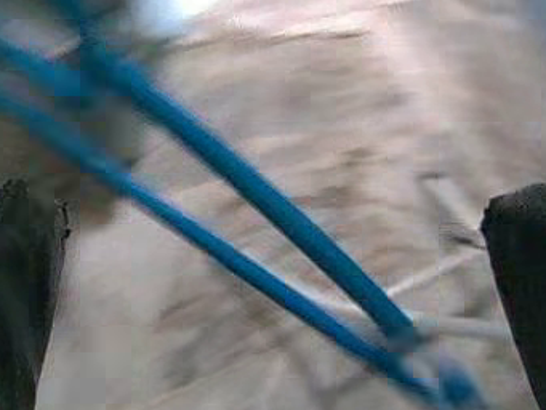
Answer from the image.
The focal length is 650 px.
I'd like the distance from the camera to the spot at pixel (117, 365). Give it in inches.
roughly 34.6 in
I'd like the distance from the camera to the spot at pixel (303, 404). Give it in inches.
roughly 38.4 in
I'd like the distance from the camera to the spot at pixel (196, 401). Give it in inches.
roughly 35.7 in
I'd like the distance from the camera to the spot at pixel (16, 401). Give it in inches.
roughly 3.2 in
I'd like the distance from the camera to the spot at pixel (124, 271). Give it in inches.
roughly 37.0 in
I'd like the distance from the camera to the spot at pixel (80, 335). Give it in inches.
roughly 34.5 in
